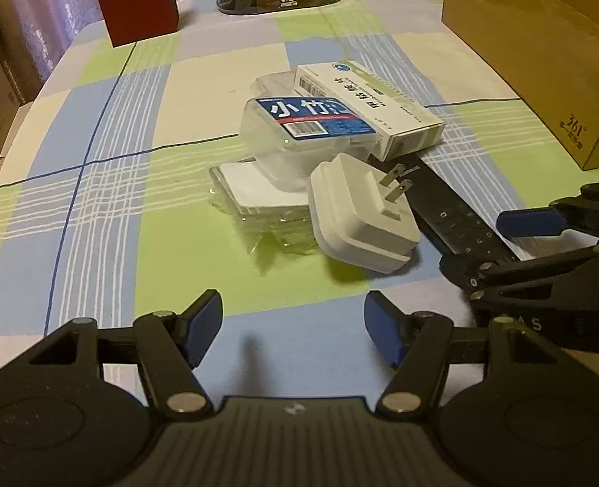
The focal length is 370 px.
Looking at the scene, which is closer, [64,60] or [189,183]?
[189,183]

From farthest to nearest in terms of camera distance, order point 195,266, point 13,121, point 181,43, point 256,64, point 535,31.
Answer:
1. point 13,121
2. point 181,43
3. point 256,64
4. point 535,31
5. point 195,266

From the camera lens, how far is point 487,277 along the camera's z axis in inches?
6.30

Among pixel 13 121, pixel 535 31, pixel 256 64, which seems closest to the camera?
pixel 535 31

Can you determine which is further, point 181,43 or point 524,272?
point 181,43

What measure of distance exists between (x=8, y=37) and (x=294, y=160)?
1.705 meters

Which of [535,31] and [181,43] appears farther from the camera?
[181,43]

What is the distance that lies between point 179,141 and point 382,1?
1.431 feet

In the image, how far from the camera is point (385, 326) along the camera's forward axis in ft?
0.390

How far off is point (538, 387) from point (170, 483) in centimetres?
6.9

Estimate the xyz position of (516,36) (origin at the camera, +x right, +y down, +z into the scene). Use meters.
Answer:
(0.238, -0.218, 0.301)

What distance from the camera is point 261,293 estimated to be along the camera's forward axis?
8.63 inches

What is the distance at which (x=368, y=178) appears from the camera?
206 millimetres

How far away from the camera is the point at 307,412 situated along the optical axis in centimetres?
6.2

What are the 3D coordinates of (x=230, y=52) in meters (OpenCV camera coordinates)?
(-0.085, -0.233, 0.402)

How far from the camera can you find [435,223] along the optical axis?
22.3 centimetres

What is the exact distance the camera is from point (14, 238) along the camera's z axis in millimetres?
250

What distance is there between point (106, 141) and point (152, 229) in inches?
5.37

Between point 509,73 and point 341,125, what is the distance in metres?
0.268

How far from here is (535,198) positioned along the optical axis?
0.823 feet

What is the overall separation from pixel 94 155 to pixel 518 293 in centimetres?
35.1

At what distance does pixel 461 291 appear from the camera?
0.211m

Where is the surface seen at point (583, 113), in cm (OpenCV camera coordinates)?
(25.9, -10.9, 24.3)
